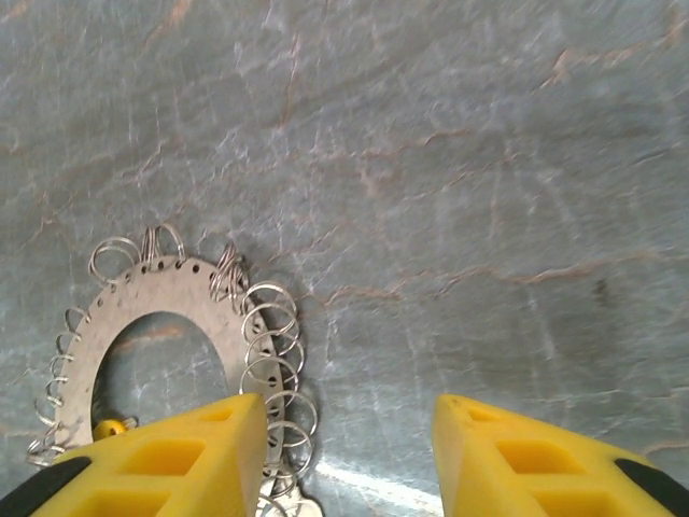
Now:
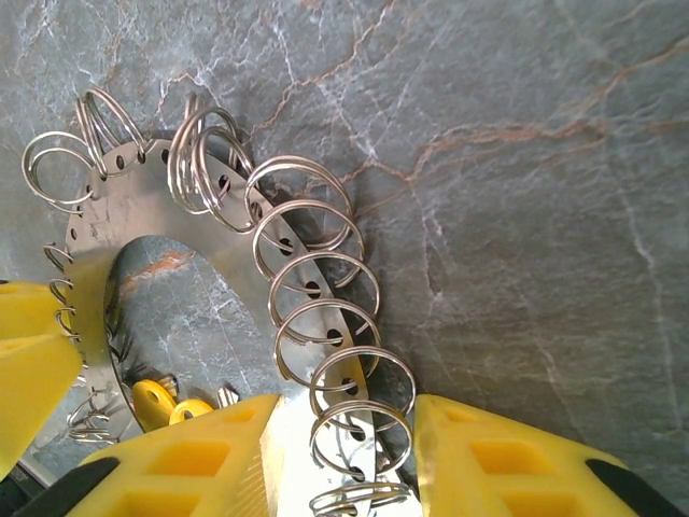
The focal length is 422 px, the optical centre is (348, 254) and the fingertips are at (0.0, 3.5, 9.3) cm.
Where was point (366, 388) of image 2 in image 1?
[284, 413]
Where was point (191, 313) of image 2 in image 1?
[172, 369]
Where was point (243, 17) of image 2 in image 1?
[263, 215]
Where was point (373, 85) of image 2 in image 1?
[318, 260]
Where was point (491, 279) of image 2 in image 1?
[355, 356]
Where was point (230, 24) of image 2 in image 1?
[256, 216]
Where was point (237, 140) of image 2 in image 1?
[245, 269]
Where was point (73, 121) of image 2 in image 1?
[130, 233]
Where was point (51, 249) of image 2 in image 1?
[72, 310]
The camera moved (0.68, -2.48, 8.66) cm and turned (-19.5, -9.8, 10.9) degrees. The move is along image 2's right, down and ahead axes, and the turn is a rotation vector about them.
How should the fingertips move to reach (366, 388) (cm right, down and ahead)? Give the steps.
Match in image 1: (284, 413)
Lens distortion: small
Without the rotation = (284, 413) rotated by (19.5, 9.8, -10.9) degrees = (374, 264)
Shift in y = 264 − 388 = -124 px
Pixels from centre = 264 − 254 = 10 px
Depth = (focal length × move down − pixels from centre × move ahead) ÷ shift = (422 × (-2.48) − 10 × 8.66) ÷ (-124) = (-1046.56 − 86.6) ÷ (-124) = -1133.16 ÷ (-124) = 9.1 cm
Right of the camera = (x − centre x) × depth ÷ focal length = (366 − 348) × 9.1 ÷ 422 = 0.4 cm
Down from the camera = (y − centre y) × depth ÷ focal length = (388 − 254) × 9.1 ÷ 422 = 2.9 cm
From the fingertips = (right, down, depth) − fingertips = (0.4, 2.9, 9.1) − (0.0, 3.5, 9.3) = (0.4, -0.6, -0.2) cm
Between the fingers? yes
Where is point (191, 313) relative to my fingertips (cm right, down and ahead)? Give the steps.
Match in image 1: (172, 369)
Lens distortion: small
Without the rotation = (172, 369) rotated by (19.5, 9.8, -10.9) degrees = (267, 243)
Shift in x = 267 − 191 = 76 px
Pixels from centre = 267 − 348 = -81 px
Depth = (focal length × move right − pixels from centre × move ahead) ÷ shift = (422 × 0.68 − (-81) × 8.66) ÷ 76 = (286.96 − (-701.46)) ÷ 76 = 988.42 ÷ 76 = 13.0 cm
Right of the camera = (x − centre x) × depth ÷ focal length = (191 − 348) × 13.0 ÷ 422 = -4.8 cm
Down from the camera = (y − centre y) × depth ÷ focal length = (313 − 254) × 13.0 ÷ 422 = 1.8 cm
From the fingertips = (right, down, depth) − fingertips = (-4.8, 1.8, 13.0) − (0.0, 3.5, 9.3) = (-4.8, -1.7, 3.7) cm
Between the fingers? no
